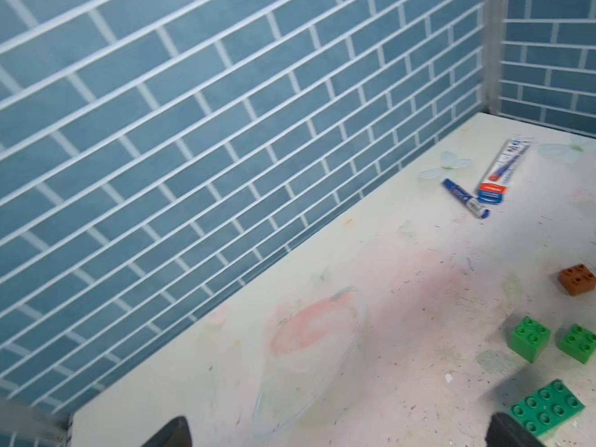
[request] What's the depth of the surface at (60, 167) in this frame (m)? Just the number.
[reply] 0.479
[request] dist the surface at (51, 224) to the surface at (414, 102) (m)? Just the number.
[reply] 0.686
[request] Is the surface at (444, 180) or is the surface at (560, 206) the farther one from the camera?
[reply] surface at (444, 180)
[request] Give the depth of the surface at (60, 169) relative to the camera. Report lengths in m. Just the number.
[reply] 0.481
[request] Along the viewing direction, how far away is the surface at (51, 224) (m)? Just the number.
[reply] 0.503
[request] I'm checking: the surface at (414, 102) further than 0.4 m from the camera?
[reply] yes
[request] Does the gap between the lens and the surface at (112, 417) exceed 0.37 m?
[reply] yes
